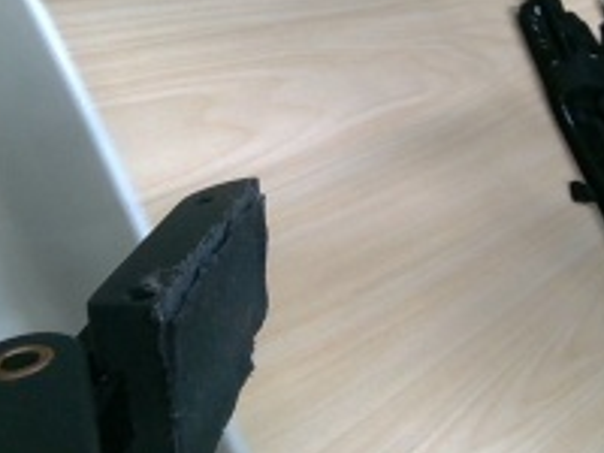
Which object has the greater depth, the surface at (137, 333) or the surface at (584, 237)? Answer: surface at (584, 237)
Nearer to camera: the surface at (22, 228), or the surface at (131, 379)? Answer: surface at (131, 379)
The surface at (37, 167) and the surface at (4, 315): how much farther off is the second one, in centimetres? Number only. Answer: 3.6
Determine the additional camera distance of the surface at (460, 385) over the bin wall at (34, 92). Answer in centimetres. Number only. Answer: 10.9
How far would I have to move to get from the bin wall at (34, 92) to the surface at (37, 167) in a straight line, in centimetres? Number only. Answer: 2.2
